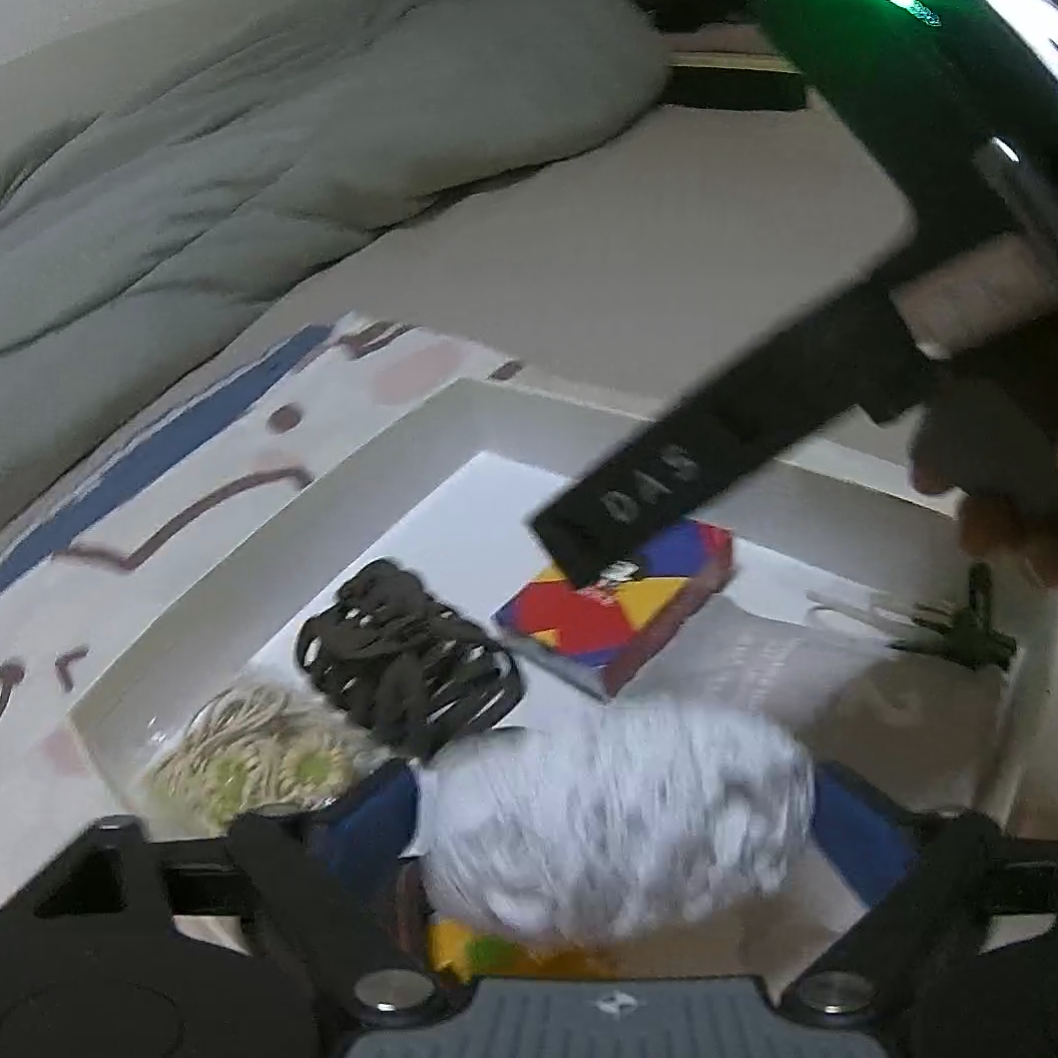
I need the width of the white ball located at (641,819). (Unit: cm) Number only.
4.3
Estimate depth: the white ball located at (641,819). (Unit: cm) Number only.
12.8
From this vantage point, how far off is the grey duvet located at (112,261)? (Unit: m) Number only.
0.508
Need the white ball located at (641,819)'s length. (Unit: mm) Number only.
75
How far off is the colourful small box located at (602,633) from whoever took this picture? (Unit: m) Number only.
0.288
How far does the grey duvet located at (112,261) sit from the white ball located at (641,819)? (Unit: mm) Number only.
683
